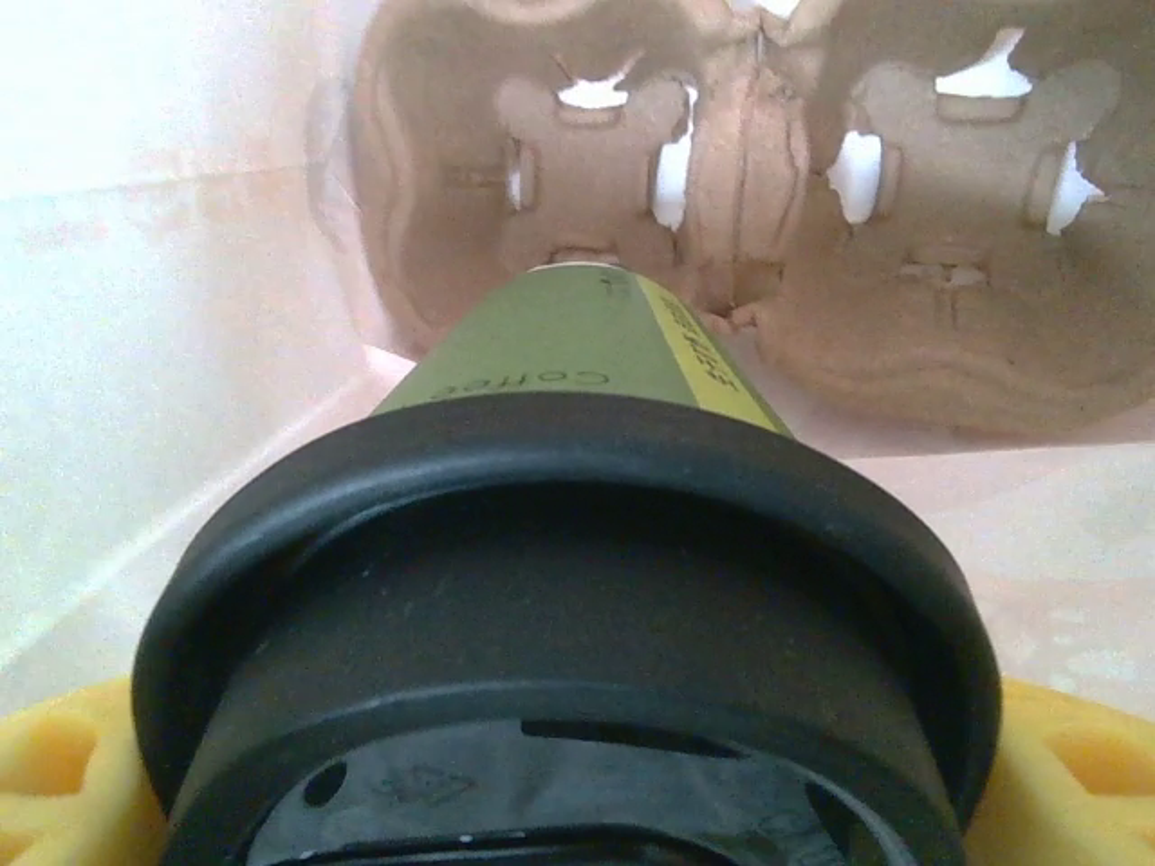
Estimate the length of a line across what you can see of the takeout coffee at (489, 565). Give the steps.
Physical size ≈ 6.5 cm
Edges: (179, 565), (955, 565)
Apparent size = 955 − 179 = 776 px
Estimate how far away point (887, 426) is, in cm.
15.9
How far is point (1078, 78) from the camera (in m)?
0.133
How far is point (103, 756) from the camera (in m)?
0.064
